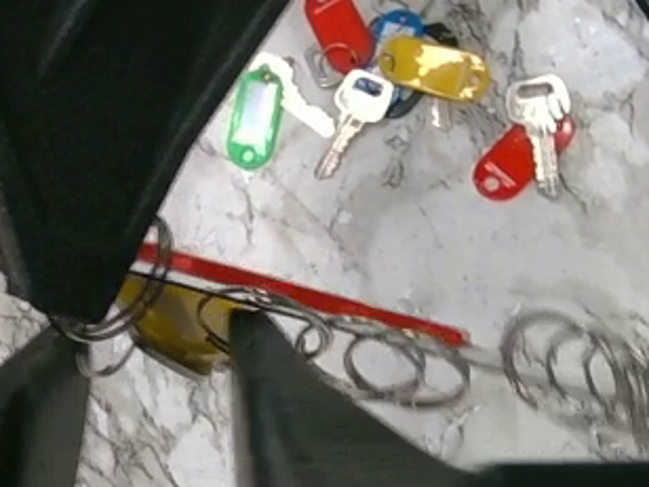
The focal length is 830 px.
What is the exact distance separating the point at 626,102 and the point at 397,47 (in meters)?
0.098

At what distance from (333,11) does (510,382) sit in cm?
18.4

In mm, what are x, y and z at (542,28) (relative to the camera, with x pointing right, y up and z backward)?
(94, 94, -376)

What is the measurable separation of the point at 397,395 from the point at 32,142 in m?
0.286

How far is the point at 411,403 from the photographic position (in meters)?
0.363

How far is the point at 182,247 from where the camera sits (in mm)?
391

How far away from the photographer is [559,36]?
0.375m

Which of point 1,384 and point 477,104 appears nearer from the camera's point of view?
point 1,384

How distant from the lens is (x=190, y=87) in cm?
11.0

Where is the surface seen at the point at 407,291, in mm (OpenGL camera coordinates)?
(35, -21, -370)

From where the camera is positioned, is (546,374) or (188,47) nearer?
(188,47)

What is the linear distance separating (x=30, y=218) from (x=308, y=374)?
0.042 metres

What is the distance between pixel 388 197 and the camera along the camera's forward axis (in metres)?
0.378

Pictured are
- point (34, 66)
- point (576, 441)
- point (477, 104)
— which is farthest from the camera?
point (477, 104)

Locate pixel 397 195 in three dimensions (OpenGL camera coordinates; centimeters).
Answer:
(3.1, 2.2, -37.7)

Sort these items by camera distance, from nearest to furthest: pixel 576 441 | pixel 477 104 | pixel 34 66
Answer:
pixel 34 66 < pixel 576 441 < pixel 477 104

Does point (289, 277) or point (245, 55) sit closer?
point (245, 55)

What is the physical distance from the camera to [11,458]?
0.090m

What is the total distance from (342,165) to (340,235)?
3.2 cm

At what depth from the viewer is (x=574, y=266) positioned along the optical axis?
1.181 ft

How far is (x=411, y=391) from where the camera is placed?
0.364 m

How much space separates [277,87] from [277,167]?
0.126 ft

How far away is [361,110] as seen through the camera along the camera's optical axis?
0.380 metres
